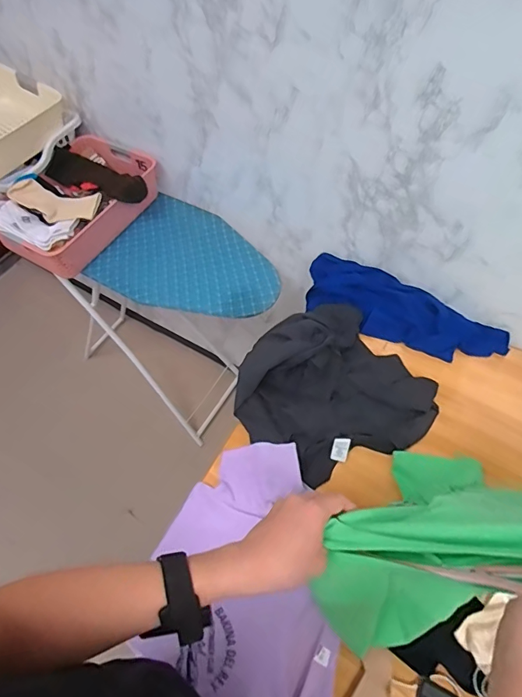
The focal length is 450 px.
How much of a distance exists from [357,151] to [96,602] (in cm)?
72.2

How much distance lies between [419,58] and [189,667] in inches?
34.45

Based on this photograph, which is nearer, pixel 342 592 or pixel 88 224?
pixel 342 592

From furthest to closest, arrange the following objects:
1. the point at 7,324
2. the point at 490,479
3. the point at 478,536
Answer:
1. the point at 7,324
2. the point at 490,479
3. the point at 478,536

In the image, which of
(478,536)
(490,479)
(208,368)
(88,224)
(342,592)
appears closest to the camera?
(478,536)

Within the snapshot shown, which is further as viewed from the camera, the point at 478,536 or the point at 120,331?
the point at 120,331

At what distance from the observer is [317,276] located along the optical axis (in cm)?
95.2

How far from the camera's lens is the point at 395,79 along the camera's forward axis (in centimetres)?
62.7

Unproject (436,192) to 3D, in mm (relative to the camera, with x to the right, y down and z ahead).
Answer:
(282, -256, 732)

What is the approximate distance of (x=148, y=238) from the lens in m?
0.980

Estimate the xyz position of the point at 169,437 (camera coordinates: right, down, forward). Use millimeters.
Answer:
(-369, 348, 1787)

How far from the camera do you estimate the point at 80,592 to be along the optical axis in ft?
1.222

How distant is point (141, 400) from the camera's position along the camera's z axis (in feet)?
5.828

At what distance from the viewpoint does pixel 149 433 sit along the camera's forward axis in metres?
1.800

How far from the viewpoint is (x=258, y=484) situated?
0.733m

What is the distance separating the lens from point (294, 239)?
3.189 feet

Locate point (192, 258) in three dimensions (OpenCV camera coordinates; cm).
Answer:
(-15.2, -20.1, 95.5)

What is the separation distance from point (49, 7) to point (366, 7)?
70.3 centimetres

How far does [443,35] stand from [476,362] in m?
0.563

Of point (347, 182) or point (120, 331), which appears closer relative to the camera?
point (347, 182)

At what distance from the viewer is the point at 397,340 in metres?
0.899

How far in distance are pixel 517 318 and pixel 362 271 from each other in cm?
28.2

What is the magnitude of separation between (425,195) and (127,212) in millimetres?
604
